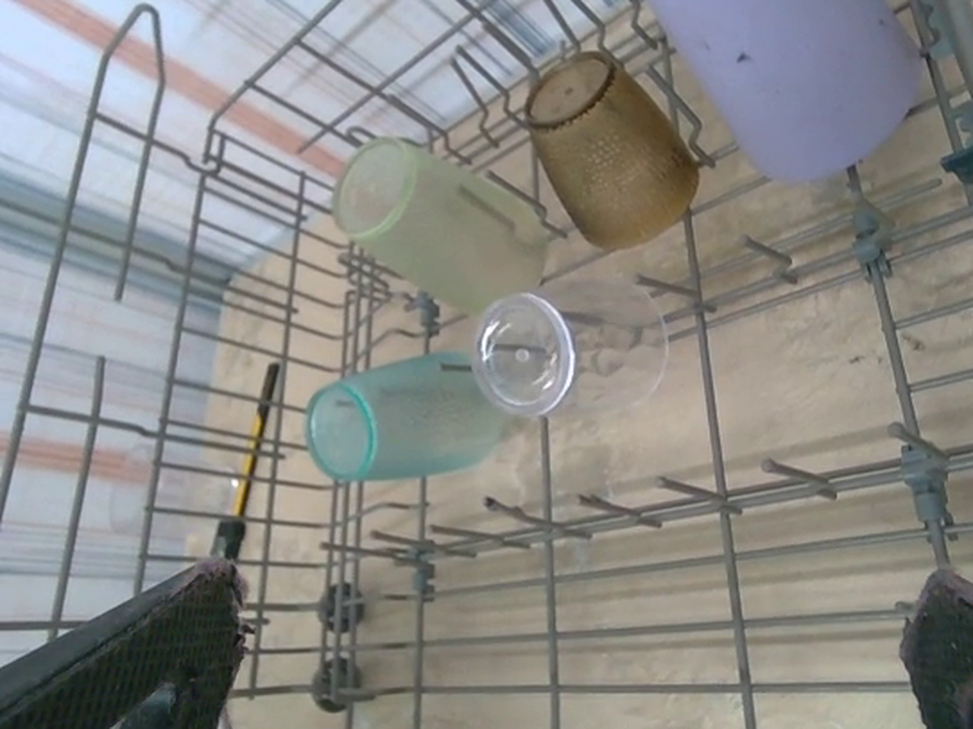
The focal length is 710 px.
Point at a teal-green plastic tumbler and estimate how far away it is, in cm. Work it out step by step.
Pixel: (405, 418)
Edge pixels: (392, 363), (414, 476)
Apparent span = √((414 - 392)² + (476 - 363)²) = 115 px
Real span ≈ 6.5 cm
Depth = focal length × real span / apparent span = 710 × 6.5 / 115 = 40.1 cm
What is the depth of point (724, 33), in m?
0.27
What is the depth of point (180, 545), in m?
0.76
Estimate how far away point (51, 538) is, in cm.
71.8
